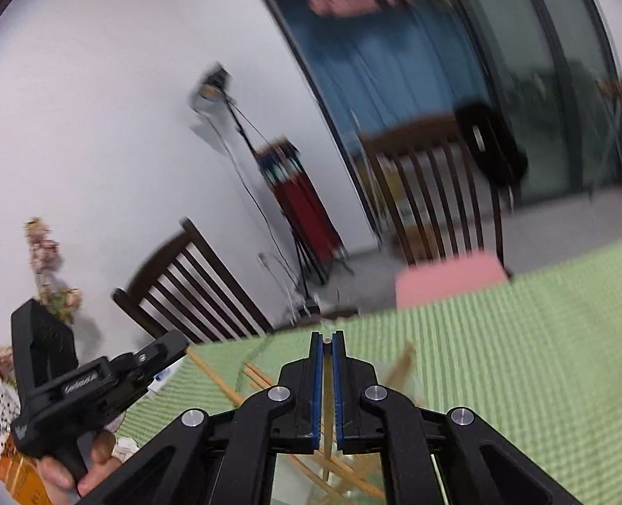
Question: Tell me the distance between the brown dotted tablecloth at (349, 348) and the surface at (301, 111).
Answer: I can't find the brown dotted tablecloth in this picture.

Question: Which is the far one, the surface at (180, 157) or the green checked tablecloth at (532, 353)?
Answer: The surface at (180, 157) is deeper.

